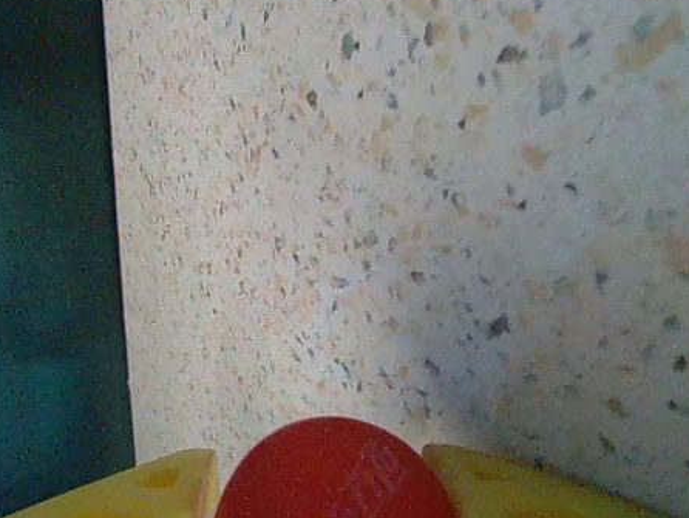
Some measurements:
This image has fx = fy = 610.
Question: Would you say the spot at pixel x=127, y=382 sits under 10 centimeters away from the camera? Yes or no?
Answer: no

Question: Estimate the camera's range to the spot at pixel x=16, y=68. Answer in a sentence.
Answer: The spot at pixel x=16, y=68 sits 18.2 centimeters from the camera.

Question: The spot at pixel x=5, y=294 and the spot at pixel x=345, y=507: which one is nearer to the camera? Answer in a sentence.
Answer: Of the spot at pixel x=5, y=294 and the spot at pixel x=345, y=507, nearest the camera position is the spot at pixel x=345, y=507.

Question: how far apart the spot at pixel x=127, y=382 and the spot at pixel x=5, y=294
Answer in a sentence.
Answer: The distance separating the spot at pixel x=127, y=382 and the spot at pixel x=5, y=294 is roughly 10.3 centimeters.

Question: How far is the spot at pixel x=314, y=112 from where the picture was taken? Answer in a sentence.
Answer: Judging by eye, the spot at pixel x=314, y=112 is 10.3 centimeters from the camera.

